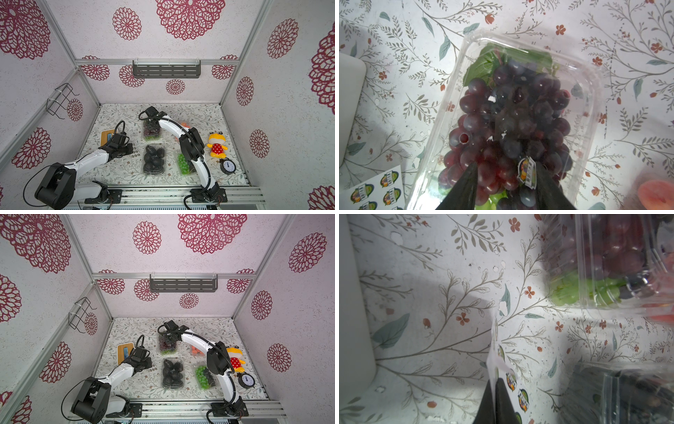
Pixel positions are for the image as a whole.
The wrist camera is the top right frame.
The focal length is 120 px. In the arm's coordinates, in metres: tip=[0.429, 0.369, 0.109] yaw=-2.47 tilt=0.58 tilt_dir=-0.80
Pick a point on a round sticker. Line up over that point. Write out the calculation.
Round sticker: at (526, 172)
Where the gripper would land: (506, 162)
Offset right in the picture ≈ 0.018 m
Offset up in the picture ≈ -0.005 m
Picture right, in the arm's axes = (cos(yaw), sin(yaw)) = (cos(-2.47), sin(-2.47)) = (-0.783, -0.622)
Picture up, in the arm's axes = (-sin(yaw), cos(yaw)) = (0.622, -0.783)
Move = offset right × picture right + offset up × picture up = 0.018 × (-0.783, -0.622) + (-0.005) × (0.622, -0.783) = (-0.017, -0.007) m
Target = tip + move = (0.429, 0.369) + (-0.017, -0.007) = (0.412, 0.362) m
Length of the move = √((-0.017)² + (-0.007)²) = 0.018 m
Lined up to begin with (within 0.02 m)? 0.018 < 0.02, so yes
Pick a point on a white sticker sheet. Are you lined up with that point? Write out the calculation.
White sticker sheet: at (375, 188)
Where the gripper would land: (506, 162)
Offset right in the picture ≈ -0.215 m
Offset up in the picture ≈ -0.068 m
Picture right, in the arm's axes = (cos(yaw), sin(yaw)) = (cos(-2.47), sin(-2.47)) = (-0.783, -0.622)
Picture up, in the arm's axes = (-sin(yaw), cos(yaw)) = (0.622, -0.783)
Move = offset right × picture right + offset up × picture up = -0.215 × (-0.783, -0.622) + (-0.068) × (0.622, -0.783) = (0.126, 0.187) m
Target = tip + move = (0.429, 0.369) + (0.126, 0.187) = (0.555, 0.556) m
Length of the move = √(0.126² + 0.187²) = 0.225 m
Lined up (within 0.02 m)? 0.225 ≥ 0.02, so no
